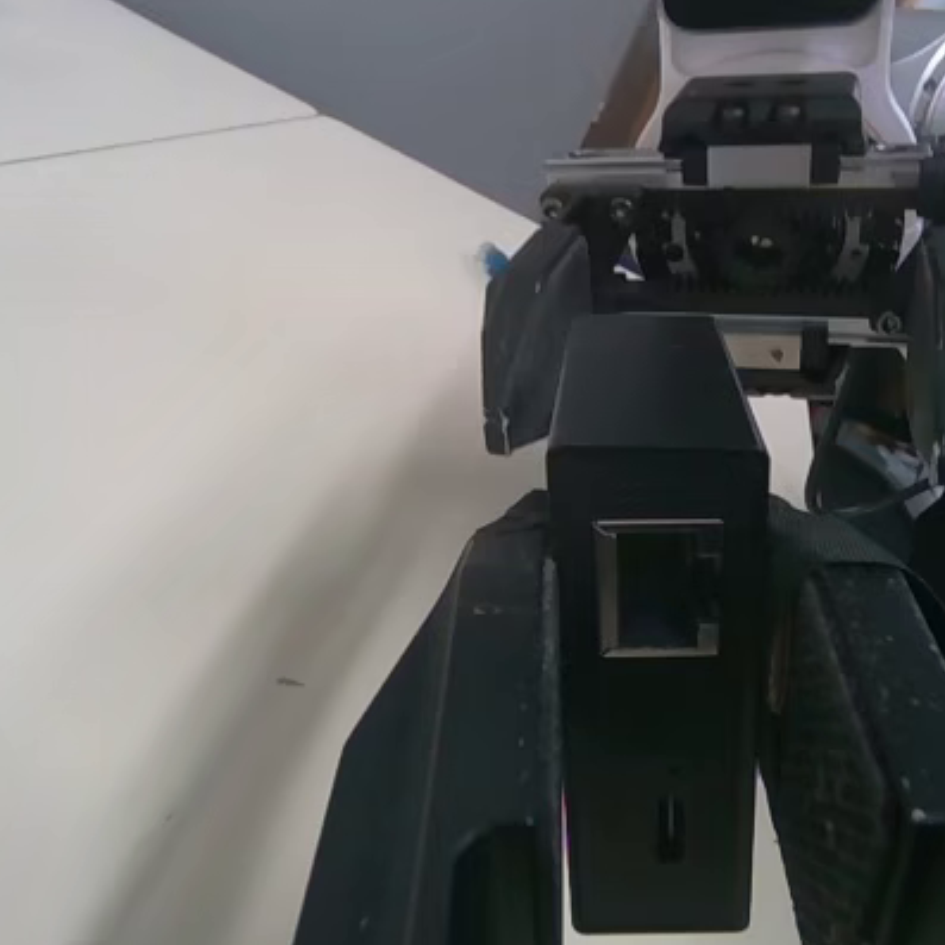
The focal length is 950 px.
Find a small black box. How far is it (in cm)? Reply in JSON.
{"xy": [658, 458], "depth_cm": 8.0}
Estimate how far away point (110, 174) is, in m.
0.42
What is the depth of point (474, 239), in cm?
57.5
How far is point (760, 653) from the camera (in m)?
0.08
